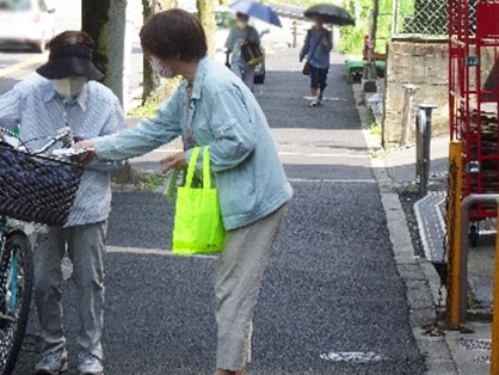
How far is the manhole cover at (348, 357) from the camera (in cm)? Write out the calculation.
Endpoints: (319, 356), (383, 356)
Real span: about 33.2 cm
Apparent span = 383 - 319 = 64 px
Focal length: about 1660 px
Distance = focal length * real span / apparent span = 1660 * 33.2 / 64 = 861.1 cm
